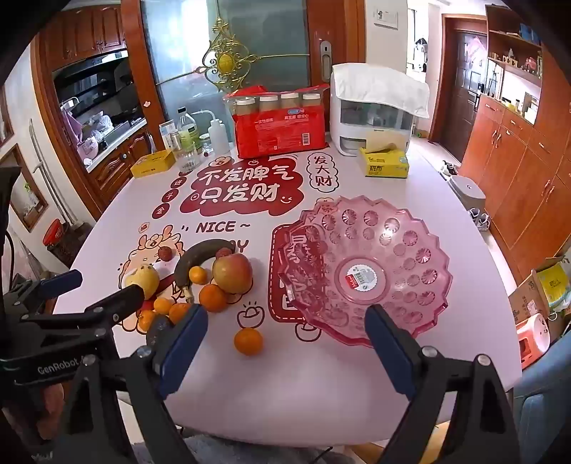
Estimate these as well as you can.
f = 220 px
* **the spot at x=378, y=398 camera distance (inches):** 9.0
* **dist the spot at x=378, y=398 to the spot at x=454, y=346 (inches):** 6.4
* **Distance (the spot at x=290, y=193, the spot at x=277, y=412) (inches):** 18.0
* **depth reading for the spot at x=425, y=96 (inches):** 16.8
